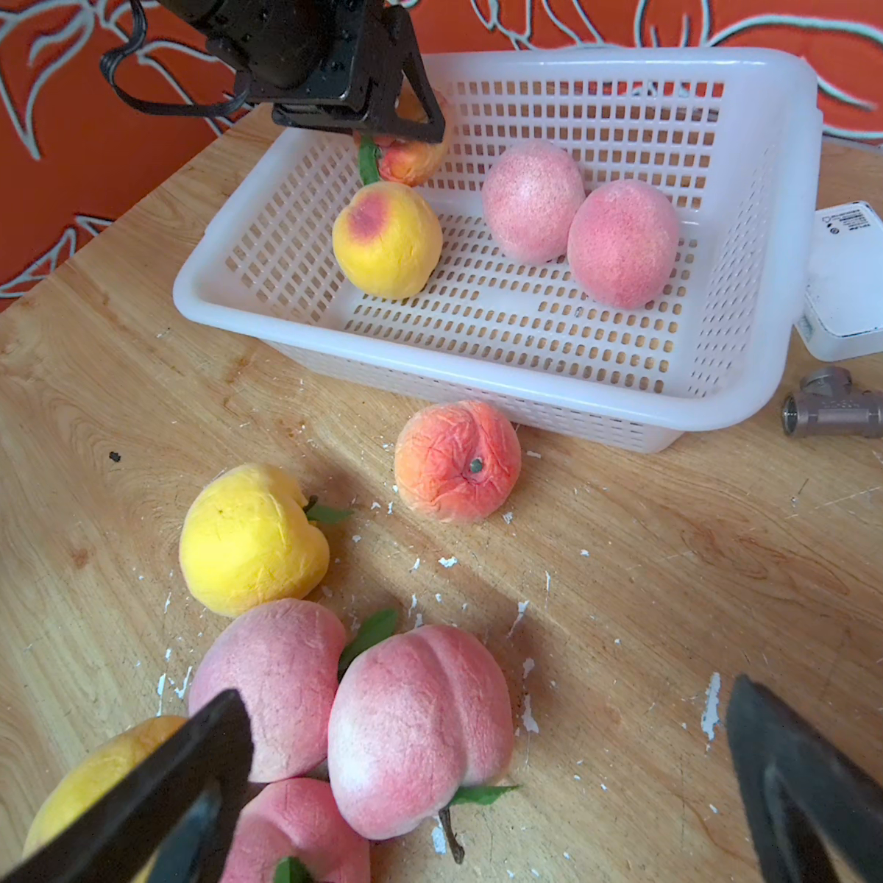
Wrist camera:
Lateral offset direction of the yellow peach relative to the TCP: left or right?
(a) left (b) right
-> a
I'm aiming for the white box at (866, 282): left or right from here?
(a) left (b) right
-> b
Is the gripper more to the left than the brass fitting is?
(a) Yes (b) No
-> a
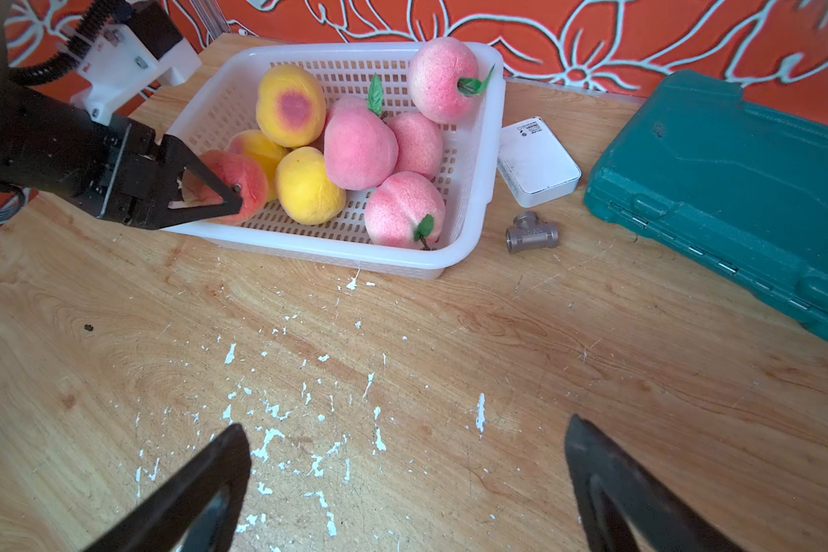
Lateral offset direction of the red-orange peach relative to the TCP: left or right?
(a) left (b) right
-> a
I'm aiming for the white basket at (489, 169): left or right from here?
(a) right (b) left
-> a
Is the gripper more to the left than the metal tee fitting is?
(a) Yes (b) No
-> a
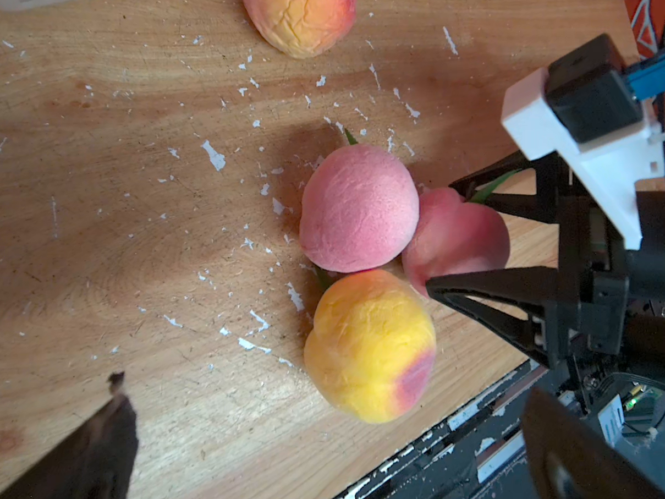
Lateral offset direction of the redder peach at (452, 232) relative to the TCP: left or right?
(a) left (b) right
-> b
